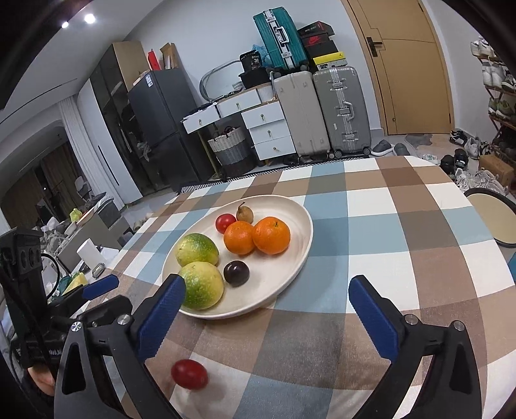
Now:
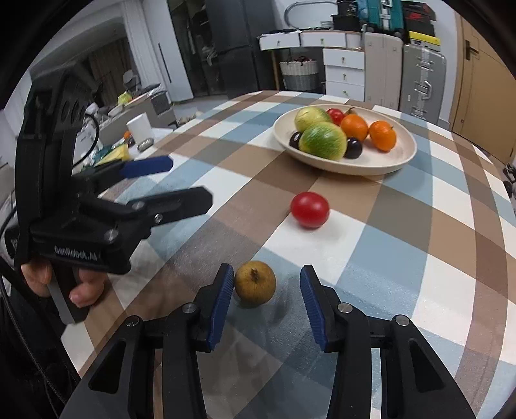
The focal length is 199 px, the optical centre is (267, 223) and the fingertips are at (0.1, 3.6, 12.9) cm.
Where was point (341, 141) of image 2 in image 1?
[209, 283]
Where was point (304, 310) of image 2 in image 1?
out of view
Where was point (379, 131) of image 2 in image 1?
[261, 237]
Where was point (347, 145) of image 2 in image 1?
[225, 278]
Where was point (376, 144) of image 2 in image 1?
[265, 251]
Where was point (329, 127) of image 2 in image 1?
[194, 270]
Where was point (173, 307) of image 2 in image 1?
out of view
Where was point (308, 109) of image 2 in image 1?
[184, 241]
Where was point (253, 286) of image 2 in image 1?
out of view
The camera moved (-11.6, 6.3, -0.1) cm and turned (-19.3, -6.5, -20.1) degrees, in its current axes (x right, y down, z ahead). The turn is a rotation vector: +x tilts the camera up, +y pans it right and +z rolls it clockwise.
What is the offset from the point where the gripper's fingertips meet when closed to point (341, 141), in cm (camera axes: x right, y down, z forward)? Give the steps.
In image 1: (209, 283)
Lens distortion: too large to triangulate
Depth by eye ≈ 18.2 cm
Right of the camera ≈ 7.6 cm
Down from the camera ≈ -8.5 cm
Offset = (right, down, depth) - fingertips = (7.6, -8.5, 18.2) - (0.1, 3.6, 12.9) = (7.5, -12.1, 5.3) cm
Is that point where the fingertips would close? no
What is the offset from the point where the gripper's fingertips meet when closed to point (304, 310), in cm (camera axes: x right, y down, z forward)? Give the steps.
In image 1: out of view, so can't triangulate
Depth by eye ≈ 12.3 cm
Right of the camera ≈ 2.5 cm
Down from the camera ≈ 5.9 cm
Offset = (right, down, depth) - fingertips = (2.5, 5.9, 12.3) - (0.1, 3.6, 12.9) = (2.4, 2.3, -0.6) cm
Is that point where the fingertips would close? no
